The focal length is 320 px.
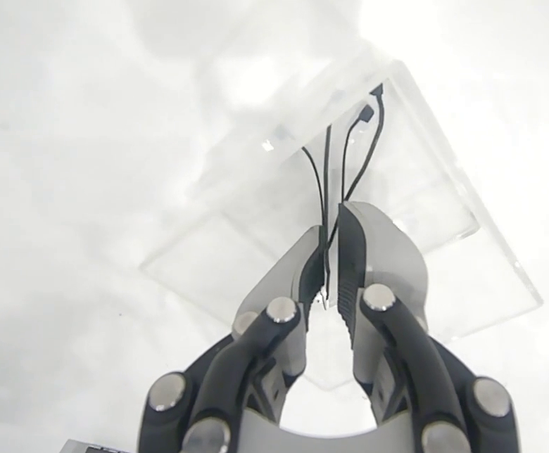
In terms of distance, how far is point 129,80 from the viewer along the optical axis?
0.113 m

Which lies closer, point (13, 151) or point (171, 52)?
point (171, 52)

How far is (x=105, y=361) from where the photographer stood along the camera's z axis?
21.8cm

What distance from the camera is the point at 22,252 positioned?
0.552ft

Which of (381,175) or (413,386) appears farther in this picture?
(381,175)

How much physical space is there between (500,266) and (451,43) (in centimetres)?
10.3

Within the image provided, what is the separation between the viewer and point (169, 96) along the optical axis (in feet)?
0.373

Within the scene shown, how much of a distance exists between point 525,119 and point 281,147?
0.088 m

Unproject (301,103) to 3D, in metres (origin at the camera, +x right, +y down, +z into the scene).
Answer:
(0.010, -0.042, 0.107)

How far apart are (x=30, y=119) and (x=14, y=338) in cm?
14.7

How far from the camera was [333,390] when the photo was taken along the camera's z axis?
0.692 feet

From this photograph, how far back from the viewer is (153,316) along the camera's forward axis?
18.5 centimetres

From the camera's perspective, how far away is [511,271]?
133mm

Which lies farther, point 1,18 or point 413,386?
point 1,18

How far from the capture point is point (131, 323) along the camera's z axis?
19.1 cm

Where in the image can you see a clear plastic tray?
(471,271)

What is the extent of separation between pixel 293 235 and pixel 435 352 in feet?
0.263

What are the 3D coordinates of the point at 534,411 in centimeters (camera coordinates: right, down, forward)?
(18.9, 13.5, 19.9)
